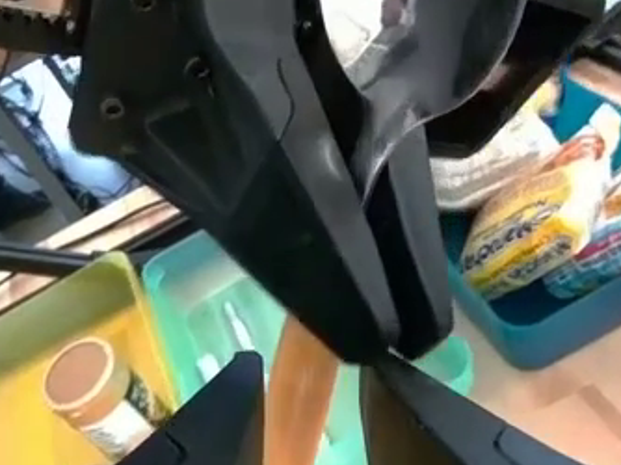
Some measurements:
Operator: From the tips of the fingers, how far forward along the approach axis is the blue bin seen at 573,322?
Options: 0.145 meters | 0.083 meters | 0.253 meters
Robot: 0.253 meters
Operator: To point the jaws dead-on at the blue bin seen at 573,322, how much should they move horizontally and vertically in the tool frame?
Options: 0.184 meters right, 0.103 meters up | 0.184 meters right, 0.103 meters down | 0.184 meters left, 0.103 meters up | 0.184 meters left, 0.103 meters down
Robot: 0.184 meters right, 0.103 meters down
